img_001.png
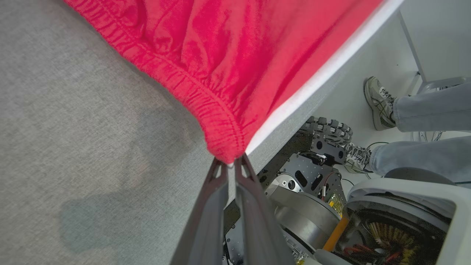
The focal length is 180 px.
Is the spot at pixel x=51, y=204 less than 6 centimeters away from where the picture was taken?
Nope.
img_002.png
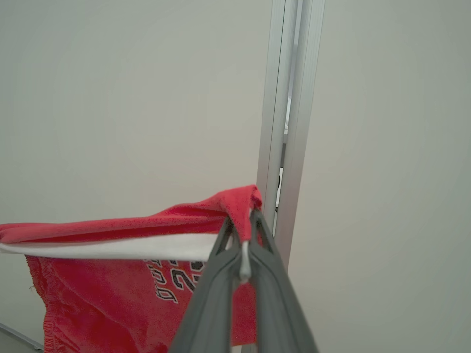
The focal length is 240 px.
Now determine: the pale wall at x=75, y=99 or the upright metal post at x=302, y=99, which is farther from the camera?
The pale wall.
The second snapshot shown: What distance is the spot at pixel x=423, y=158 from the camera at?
32.6 centimeters.
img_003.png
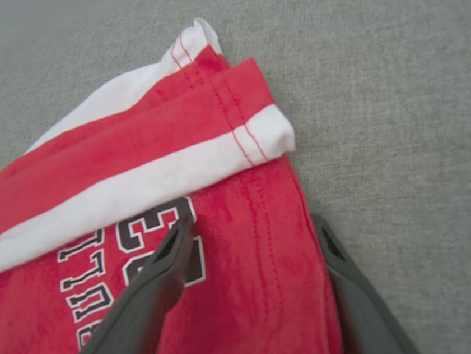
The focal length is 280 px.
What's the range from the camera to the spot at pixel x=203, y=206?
11.6 centimeters.
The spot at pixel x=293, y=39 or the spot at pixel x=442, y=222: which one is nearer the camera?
The spot at pixel x=442, y=222.
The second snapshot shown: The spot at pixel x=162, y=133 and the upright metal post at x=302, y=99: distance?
24.8 centimeters.
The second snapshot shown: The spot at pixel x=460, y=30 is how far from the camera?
28.5 centimeters.
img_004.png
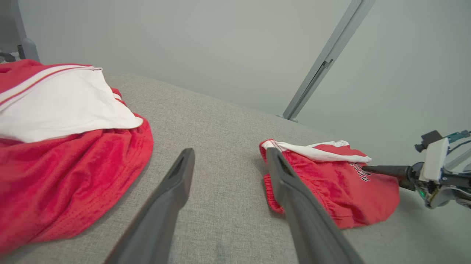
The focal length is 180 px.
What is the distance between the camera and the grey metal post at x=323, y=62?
64.7 centimeters.
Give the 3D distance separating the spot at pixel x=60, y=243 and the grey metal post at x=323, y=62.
76.2 centimeters.
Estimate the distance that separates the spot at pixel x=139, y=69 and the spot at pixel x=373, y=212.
74.0 centimeters.
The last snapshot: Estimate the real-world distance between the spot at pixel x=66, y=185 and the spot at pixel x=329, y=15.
71.2 centimeters.
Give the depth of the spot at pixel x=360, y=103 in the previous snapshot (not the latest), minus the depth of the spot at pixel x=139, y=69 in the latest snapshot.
-52.3 centimeters.
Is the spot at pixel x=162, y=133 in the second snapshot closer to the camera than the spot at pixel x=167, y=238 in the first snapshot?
Nope.
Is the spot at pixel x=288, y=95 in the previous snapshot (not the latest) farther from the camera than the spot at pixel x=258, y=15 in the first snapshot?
Nope.
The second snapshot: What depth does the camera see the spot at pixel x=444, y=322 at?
34.9 centimeters.
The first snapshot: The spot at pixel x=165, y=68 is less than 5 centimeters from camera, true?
Nope.
